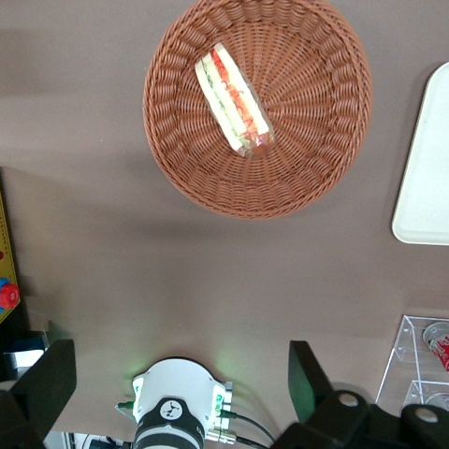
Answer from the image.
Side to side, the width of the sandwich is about five centimetres.
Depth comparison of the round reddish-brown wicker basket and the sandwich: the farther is the round reddish-brown wicker basket.
